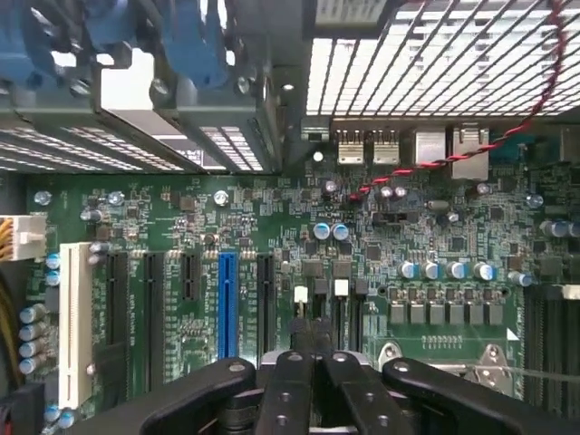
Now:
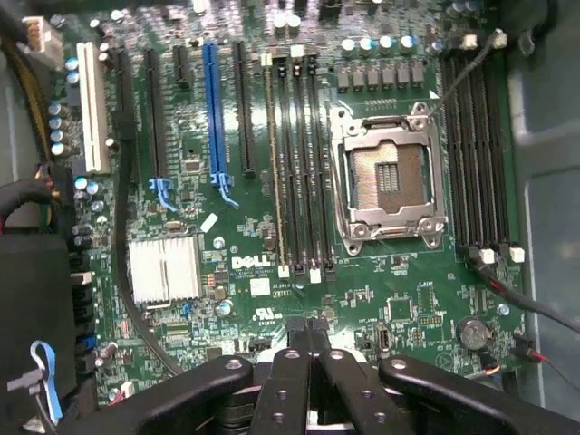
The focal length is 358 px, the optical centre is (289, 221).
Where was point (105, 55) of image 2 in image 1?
[96, 258]
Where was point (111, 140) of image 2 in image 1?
[94, 368]
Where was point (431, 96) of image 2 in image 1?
[509, 337]
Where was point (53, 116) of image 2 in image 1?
[25, 324]
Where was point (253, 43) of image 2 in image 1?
[285, 248]
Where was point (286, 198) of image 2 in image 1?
out of view
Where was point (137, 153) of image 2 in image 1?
[127, 375]
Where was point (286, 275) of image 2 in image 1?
out of view
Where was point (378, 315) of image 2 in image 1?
out of view
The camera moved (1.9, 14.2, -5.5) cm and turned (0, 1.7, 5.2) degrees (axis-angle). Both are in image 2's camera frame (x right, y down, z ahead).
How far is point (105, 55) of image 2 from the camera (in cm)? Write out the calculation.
Same point in image 1: (96, 258)
Lens distortion: small
With the camera's turn undone = (96, 258) rotated by (0, -1.7, -5.2) degrees = (86, 277)
Shift in y = 277 − 55 = 222 px
Pixels from centre = 277 − 221 = 56 px
Depth = (focal length × move down − pixels from centre × move ahead) / shift = (358 × 14.2 − 56 × (-5.5)) / 222 = (5083.6 − (-308)) / 222 = 5391.6 / 222 = 24.3 cm
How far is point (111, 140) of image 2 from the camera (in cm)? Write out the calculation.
Same point in image 1: (94, 368)
Lens distortion: small
With the camera's turn undone = (94, 368) rotated by (0, -1.7, -5.2) degrees = (94, 388)
Shift in y = 388 − 140 = 248 px
Pixels from centre = 388 − 221 = 167 px
Depth = (focal length × move down − pixels from centre × move ahead) / shift = (358 × 14.2 − 167 × (-5.5)) / 248 = (5083.6 − (-918.5)) / 248 = 6002.1 / 248 = 24.2 cm
